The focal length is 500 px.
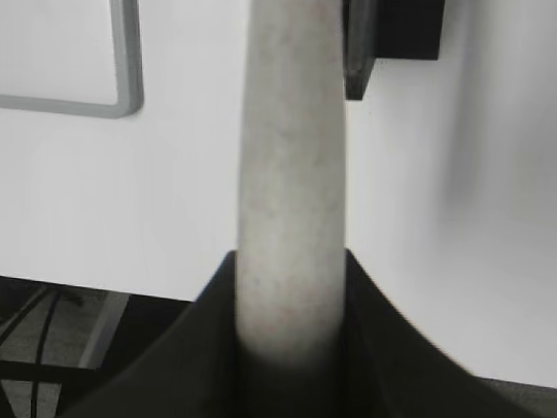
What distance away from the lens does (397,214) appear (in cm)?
28.5

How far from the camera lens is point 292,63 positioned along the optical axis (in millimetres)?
85

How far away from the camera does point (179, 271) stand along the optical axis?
334 millimetres

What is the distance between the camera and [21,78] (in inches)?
11.64

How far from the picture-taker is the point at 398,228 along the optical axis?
28.8 cm

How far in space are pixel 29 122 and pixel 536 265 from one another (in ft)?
1.01

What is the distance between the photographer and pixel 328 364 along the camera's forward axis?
9.1 centimetres

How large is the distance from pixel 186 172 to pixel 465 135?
0.16 m

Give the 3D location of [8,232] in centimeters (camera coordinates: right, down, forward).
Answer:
(-18.1, 1.5, 35.0)

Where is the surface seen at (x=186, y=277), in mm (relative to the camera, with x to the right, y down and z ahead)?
(-60, 44, 335)

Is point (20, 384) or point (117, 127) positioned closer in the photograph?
point (117, 127)

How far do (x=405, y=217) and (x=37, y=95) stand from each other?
22.4cm

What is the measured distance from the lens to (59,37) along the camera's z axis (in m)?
0.28

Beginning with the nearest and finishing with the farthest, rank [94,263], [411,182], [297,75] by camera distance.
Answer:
[297,75] < [411,182] < [94,263]

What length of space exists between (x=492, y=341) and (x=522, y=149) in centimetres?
12.0

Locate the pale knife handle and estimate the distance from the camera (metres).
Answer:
[288,213], 0.086 metres

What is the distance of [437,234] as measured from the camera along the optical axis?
0.934 ft

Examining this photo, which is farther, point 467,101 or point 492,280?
point 492,280
